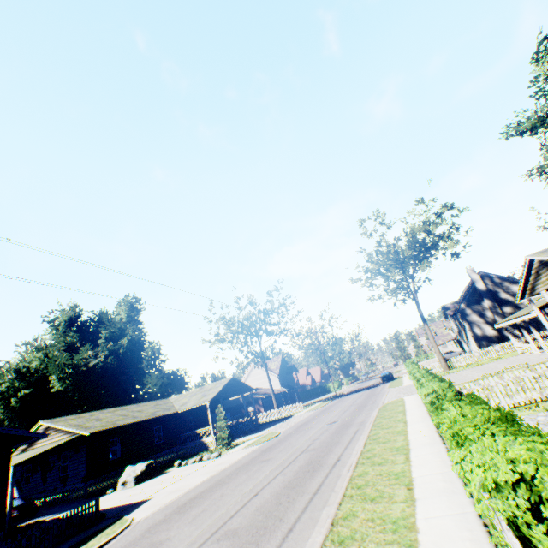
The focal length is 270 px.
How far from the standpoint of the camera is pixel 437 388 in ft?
34.7

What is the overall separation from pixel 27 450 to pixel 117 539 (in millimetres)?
23457

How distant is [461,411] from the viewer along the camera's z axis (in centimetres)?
621

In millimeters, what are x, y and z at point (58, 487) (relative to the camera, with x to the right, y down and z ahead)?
(-17647, 17506, 22453)

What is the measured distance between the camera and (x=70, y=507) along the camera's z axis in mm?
19500

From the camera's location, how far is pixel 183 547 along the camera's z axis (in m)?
7.77

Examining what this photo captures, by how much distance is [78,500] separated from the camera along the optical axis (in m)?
21.4

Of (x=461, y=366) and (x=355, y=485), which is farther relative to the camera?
(x=461, y=366)

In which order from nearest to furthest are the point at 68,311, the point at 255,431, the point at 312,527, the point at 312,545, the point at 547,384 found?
the point at 312,545 < the point at 312,527 < the point at 547,384 < the point at 255,431 < the point at 68,311

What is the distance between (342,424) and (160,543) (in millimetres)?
14003

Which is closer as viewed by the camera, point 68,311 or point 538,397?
point 538,397

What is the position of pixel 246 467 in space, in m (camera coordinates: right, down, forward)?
(-1.55, 10.77, 15.29)

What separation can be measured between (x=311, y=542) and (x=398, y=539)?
209cm

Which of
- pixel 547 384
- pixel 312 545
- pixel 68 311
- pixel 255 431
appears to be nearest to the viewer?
pixel 312 545

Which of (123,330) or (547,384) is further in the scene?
(123,330)

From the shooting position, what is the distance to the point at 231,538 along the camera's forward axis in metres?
7.45

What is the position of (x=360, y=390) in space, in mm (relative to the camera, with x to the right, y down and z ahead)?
(14700, 19624, 46344)

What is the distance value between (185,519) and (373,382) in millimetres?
53983

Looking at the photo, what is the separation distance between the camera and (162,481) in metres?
18.6

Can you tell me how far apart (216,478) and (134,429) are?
1637cm

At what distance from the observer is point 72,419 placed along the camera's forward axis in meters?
25.3

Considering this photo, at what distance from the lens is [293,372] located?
66.7 meters

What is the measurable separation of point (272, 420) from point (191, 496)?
28.7m
